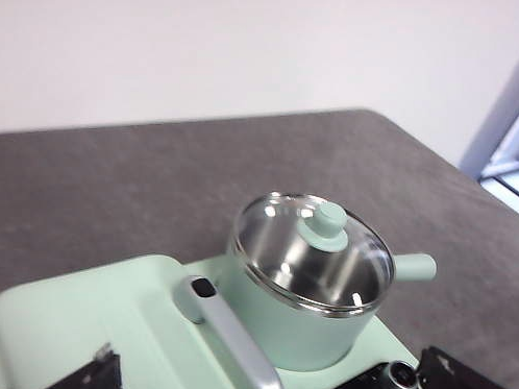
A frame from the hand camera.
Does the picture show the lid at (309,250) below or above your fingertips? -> In the picture, the lid at (309,250) is above the fingertips.
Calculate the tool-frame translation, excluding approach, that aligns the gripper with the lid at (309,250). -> You'd move 3.2 centimeters to the right and 7.4 centimeters down.
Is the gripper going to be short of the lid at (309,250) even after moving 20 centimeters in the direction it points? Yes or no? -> Yes.
